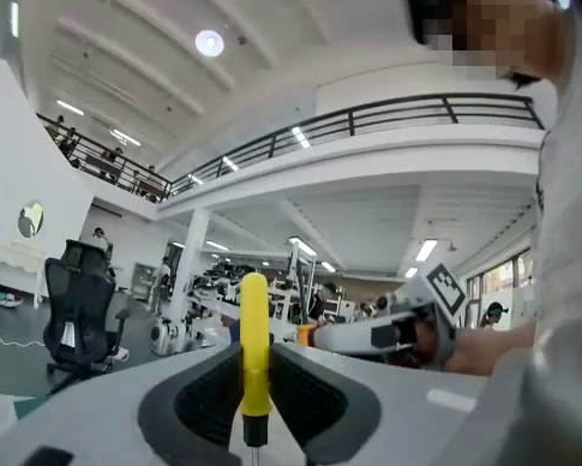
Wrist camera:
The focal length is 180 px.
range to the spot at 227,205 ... 117.1 inches.
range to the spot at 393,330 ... 5.9 inches.
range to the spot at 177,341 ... 71.0 inches.
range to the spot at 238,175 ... 104.3 inches.
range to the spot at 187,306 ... 104.4 inches.
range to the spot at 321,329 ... 6.1 inches.
